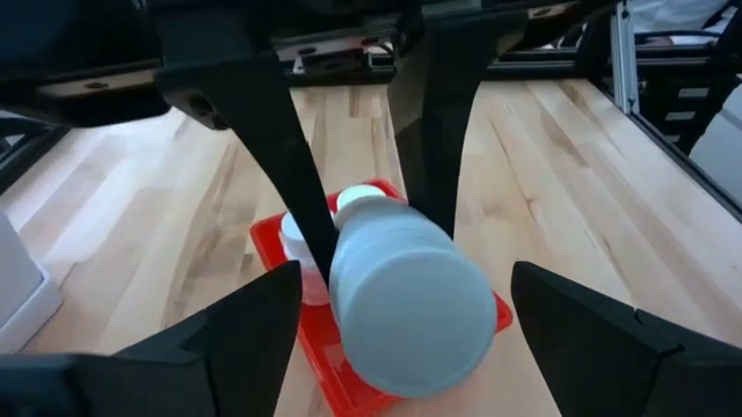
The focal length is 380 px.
how far to the red basket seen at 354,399 from the fingertips
Report lengths in inches. Answer in a sentence.
Distance from the claw tips to the red basket is estimated at 6.0 inches.

I need to know whether the round cap seen at 419,319 is less than 0.5 inches from the hand's fingertips. Answer yes or no.
No.

